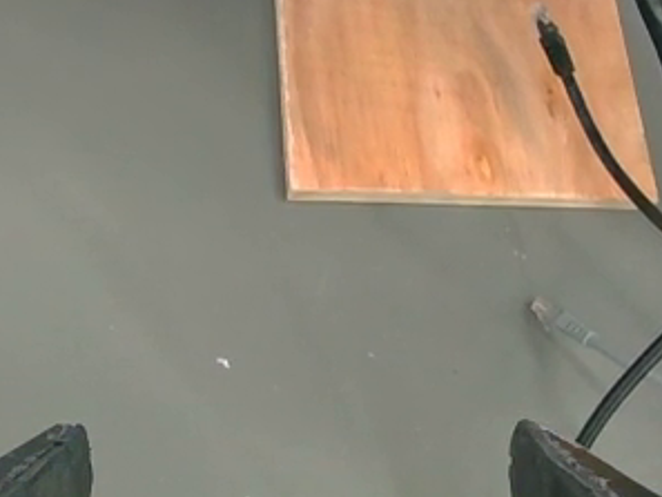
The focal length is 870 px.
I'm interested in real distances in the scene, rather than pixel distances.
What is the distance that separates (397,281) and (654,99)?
223mm

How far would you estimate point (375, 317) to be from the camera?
1.550 ft

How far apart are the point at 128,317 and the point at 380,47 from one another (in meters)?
0.22

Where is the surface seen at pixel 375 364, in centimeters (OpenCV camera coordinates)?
(2.3, 6.2, 46.1)

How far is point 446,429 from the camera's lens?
0.46 metres

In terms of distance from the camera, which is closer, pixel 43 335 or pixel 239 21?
pixel 43 335

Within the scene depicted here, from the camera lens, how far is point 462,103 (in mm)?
529

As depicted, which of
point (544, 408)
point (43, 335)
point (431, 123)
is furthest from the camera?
point (431, 123)

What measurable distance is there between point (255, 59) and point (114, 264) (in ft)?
0.51

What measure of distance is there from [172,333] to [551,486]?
1.117 feet

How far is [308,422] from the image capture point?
44.0 cm

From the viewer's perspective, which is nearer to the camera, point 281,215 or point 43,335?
point 43,335

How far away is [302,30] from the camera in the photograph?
1.726 ft

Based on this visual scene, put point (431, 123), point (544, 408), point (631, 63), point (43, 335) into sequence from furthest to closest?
point (631, 63)
point (431, 123)
point (544, 408)
point (43, 335)

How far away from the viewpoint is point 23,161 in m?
0.47

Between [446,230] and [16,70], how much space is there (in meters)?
0.26

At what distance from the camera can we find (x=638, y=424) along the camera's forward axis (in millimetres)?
480

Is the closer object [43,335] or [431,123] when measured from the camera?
[43,335]

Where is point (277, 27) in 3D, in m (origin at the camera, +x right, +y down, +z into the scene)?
(-0.032, -0.129, 0.527)

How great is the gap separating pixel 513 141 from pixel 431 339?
0.13 m

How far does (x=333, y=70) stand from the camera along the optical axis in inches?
20.42

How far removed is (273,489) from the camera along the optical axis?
42.2cm

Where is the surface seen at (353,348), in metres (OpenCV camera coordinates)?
(0.012, 0.054, 0.462)
